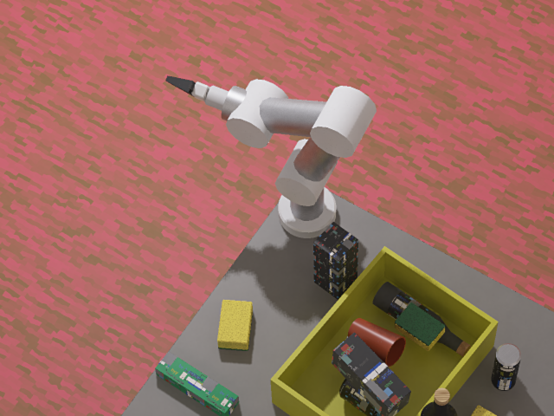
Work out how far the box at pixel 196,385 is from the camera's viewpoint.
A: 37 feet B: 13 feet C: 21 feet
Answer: B
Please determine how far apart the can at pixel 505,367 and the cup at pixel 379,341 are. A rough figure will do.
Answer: 1 foot.
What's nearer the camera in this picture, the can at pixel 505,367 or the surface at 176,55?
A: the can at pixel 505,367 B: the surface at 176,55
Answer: A
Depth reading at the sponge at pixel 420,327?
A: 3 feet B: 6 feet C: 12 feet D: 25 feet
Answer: C
